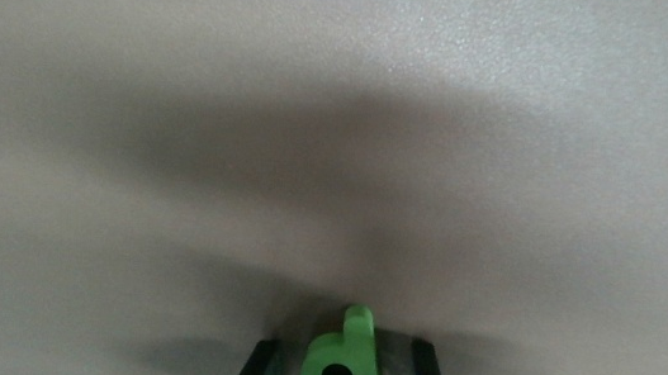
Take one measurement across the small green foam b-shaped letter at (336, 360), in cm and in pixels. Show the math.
True size: about 2.2 cm
Opposite edges: (303, 364), (376, 357)
Size in pixels = sqrt((376 - 303)^2 + (364 - 357)^2) = 73 px
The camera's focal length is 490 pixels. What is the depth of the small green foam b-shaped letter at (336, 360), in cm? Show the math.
Distance from the camera = focal length * true size / size in pixels = 490 * 2.2 / 73 = 14.8 cm
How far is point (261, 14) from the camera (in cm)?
13.5
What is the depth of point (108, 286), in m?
0.153
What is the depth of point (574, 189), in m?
0.142
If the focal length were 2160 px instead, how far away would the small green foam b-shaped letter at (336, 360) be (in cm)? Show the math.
Distance from the camera = focal length * true size / size in pixels = 2160 * 2.2 / 73 = 65.1 cm
